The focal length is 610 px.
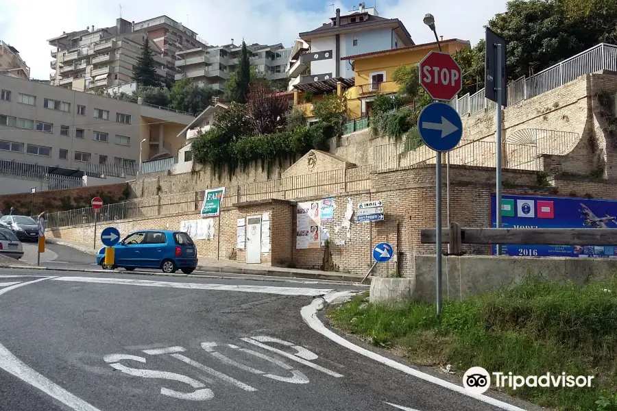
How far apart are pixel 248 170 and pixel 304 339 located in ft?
114

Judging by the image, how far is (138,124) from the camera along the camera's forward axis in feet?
227

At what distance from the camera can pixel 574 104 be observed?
22375mm

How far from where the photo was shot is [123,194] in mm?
48469

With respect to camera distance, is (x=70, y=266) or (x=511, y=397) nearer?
(x=511, y=397)

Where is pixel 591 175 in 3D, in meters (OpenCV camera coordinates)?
(10.06, -1.08, 21.69)

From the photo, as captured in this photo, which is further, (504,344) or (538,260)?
(538,260)

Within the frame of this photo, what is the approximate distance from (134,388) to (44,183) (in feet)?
166

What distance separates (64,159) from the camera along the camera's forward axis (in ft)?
209

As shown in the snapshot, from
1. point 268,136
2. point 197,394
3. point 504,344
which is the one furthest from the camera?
point 268,136

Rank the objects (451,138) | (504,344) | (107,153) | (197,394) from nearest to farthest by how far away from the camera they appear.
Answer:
(197,394)
(504,344)
(451,138)
(107,153)

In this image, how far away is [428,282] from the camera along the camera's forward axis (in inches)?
328

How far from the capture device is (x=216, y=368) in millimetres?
6090

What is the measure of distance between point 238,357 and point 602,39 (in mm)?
28014

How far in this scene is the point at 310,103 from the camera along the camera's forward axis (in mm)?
50938

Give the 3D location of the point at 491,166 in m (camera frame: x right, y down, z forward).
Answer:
(7.09, -1.52, 23.61)

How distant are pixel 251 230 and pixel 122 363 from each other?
66.0 feet

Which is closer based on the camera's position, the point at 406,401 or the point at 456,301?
the point at 406,401

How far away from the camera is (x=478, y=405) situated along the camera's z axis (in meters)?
5.37

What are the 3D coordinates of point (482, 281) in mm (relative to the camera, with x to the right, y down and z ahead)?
(2300, 1008, 8055)

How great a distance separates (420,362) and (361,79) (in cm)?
4655

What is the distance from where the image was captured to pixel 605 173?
21.5 meters

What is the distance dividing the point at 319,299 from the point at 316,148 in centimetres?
2874
